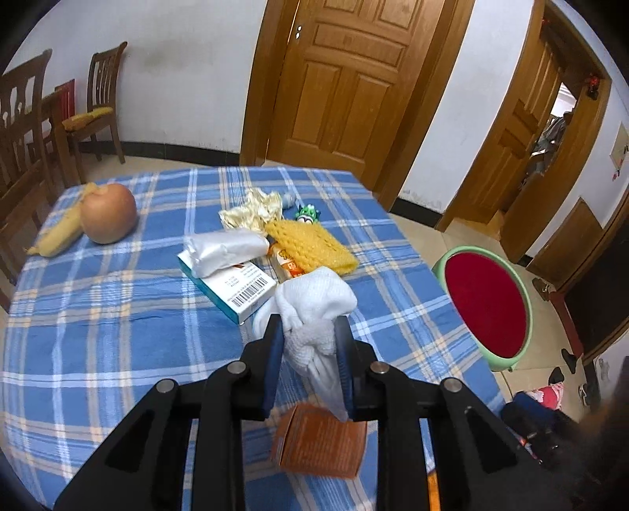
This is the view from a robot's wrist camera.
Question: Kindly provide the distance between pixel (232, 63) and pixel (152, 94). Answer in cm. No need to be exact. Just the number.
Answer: 60

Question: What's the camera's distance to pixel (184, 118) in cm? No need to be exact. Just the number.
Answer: 116

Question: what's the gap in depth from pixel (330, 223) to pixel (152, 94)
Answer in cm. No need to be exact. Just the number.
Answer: 69

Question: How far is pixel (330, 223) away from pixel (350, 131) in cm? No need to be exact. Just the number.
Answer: 129

